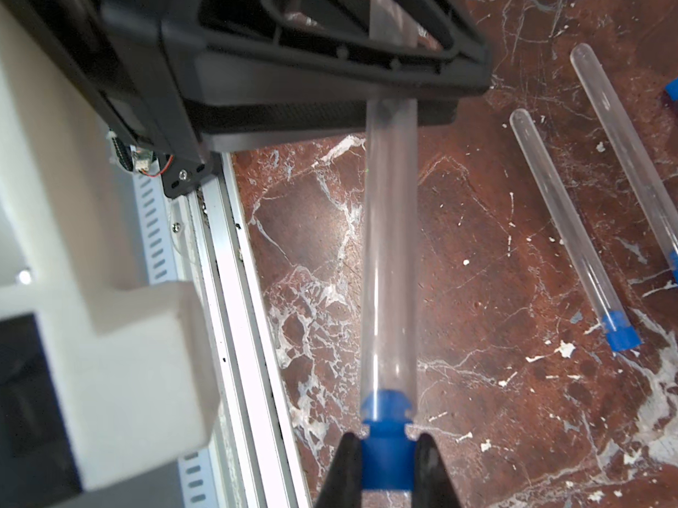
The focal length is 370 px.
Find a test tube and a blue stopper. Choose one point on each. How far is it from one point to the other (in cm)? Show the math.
Test tube: at (621, 333), depth ≈ 22.2 cm
Blue stopper: at (386, 445), depth ≈ 9.1 cm
Gap in the image plane ≈ 14.2 cm
Depth gap = 22.2 − 9.1 = 13.1 cm
Total distance = √(gap in the image plane² + depth gap²) = √(14.2² + 13.1²) = 19.3 cm
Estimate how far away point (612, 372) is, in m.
0.231
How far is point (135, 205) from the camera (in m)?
0.409
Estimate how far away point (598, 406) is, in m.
0.232
